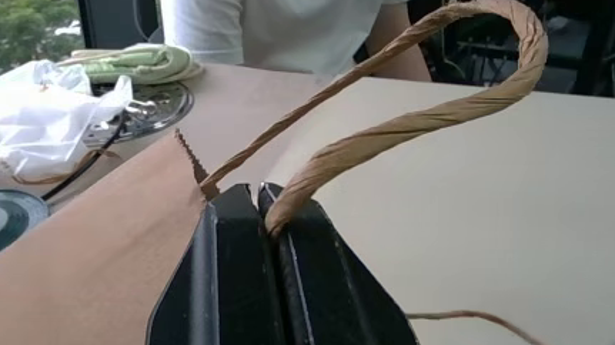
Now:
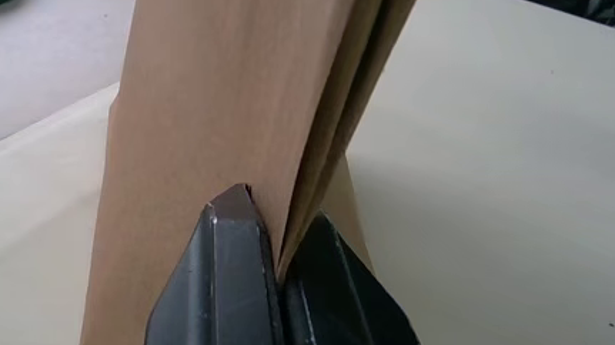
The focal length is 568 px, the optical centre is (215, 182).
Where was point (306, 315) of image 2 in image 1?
on the gripper
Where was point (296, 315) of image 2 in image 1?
on the gripper
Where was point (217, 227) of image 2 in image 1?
on the gripper
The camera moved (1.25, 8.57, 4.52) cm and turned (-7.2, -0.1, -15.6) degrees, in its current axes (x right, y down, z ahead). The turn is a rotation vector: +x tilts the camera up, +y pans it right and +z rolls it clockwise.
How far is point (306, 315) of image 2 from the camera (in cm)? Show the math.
In image 1: it moves with the camera, so can't triangulate
Estimated depth: about 6.5 cm
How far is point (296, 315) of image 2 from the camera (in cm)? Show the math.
In image 1: it moves with the camera, so can't triangulate
Estimated depth: about 6.5 cm
